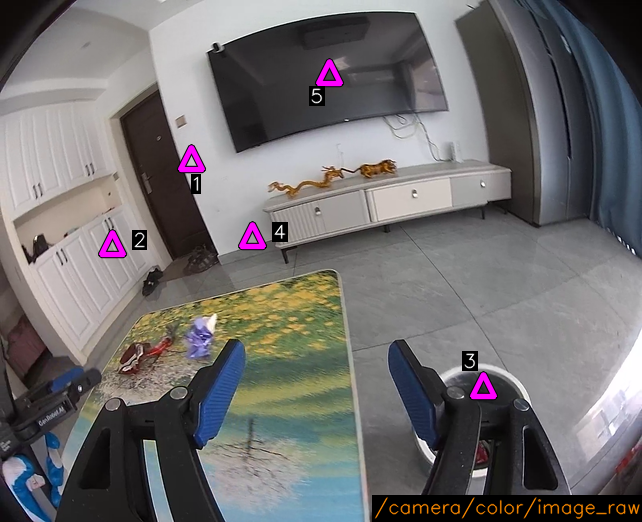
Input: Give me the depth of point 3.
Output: It's roughly 1.4 ft from the lens.
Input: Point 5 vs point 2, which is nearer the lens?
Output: Point 5 is closer to the camera.
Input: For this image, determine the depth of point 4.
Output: It's about 6.1 ft away.
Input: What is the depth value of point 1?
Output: Somewhere near 5.0 ft.
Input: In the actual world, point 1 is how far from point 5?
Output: About 3.8 ft apart.
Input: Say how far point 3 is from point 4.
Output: About 5.9 ft, straight-line.
